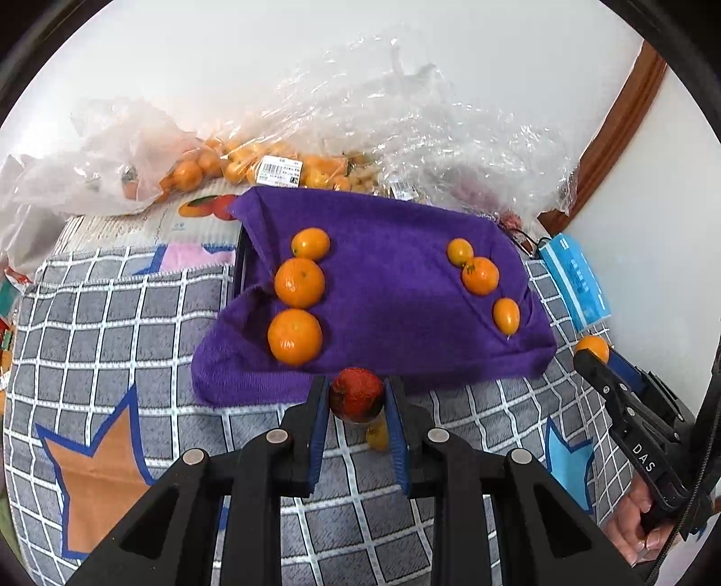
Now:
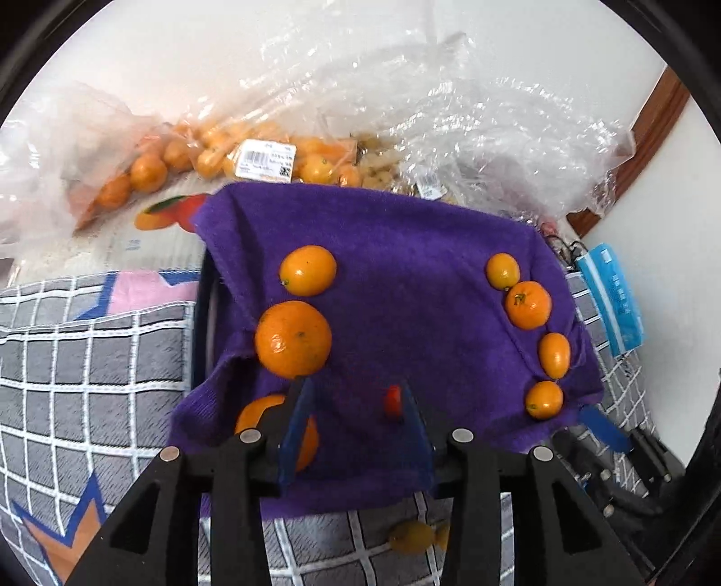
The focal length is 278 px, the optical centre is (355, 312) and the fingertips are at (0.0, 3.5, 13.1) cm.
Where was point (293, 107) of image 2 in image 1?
[300, 131]
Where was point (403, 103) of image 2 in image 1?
[382, 127]
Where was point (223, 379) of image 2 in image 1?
[248, 301]
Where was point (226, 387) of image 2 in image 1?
[250, 308]
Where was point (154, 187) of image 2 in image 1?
[192, 187]
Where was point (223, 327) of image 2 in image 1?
[250, 277]
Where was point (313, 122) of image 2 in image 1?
[315, 144]
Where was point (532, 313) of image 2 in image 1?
[482, 280]
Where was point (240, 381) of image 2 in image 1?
[261, 308]
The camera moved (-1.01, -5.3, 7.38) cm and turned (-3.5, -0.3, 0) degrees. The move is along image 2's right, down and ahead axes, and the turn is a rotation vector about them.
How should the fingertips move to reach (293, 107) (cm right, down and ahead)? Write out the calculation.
Same point in image 1: (300, 131)
Lens distortion: too large to triangulate
Estimated depth ≈ 19.4 cm
Right of the camera ≈ -5.6 cm
Down from the camera ≈ -18.4 cm
Offset = (right, down, depth) - fingertips = (-5.6, -18.4, 19.4) - (0.0, 3.5, 13.1) = (-5.6, -21.9, 6.3) cm
If I closed now, would that point be between the fingertips? no
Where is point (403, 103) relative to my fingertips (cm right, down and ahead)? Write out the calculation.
Same point in image 1: (382, 127)
Lens distortion: too large to triangulate
Estimated depth ≈ 20.9 cm
Right of the camera ≈ 4.7 cm
Down from the camera ≈ -20.3 cm
Offset = (right, down, depth) - fingertips = (4.7, -20.3, 20.9) - (0.0, 3.5, 13.1) = (4.7, -23.8, 7.8) cm
If I closed now, would that point be between the fingertips? no
